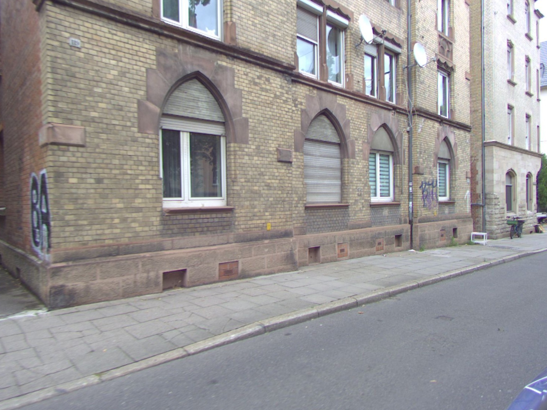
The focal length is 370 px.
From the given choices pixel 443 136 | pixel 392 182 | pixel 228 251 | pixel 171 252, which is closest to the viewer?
pixel 171 252

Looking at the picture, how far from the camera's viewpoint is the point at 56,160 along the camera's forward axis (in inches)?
203

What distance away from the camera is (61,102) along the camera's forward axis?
5219 millimetres

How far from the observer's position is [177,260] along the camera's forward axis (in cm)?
650

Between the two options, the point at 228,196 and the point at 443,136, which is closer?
the point at 228,196

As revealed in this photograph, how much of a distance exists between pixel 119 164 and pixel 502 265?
33.9 ft

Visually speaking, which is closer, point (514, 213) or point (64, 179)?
point (64, 179)

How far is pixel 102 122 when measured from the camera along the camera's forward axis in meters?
5.62

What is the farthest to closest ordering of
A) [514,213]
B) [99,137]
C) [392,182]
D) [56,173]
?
[514,213], [392,182], [99,137], [56,173]

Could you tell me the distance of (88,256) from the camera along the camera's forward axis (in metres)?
5.47

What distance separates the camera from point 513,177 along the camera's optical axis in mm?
22052

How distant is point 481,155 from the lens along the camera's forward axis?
1967 cm

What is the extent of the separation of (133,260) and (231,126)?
3.28m

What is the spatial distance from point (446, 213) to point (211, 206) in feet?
36.4

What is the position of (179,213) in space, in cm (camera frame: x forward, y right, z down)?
(660, -172, 16)

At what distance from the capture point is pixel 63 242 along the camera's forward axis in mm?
5235

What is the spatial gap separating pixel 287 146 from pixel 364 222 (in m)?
4.07

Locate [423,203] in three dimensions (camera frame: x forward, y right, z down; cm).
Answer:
(1424, 550, -6)

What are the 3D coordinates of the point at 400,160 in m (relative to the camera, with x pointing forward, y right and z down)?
(13.09, 4.32, -1.47)

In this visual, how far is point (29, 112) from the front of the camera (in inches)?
236

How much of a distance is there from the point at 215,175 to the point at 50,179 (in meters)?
3.58

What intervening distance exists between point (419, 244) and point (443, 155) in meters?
4.04

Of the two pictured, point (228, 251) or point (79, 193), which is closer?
point (79, 193)
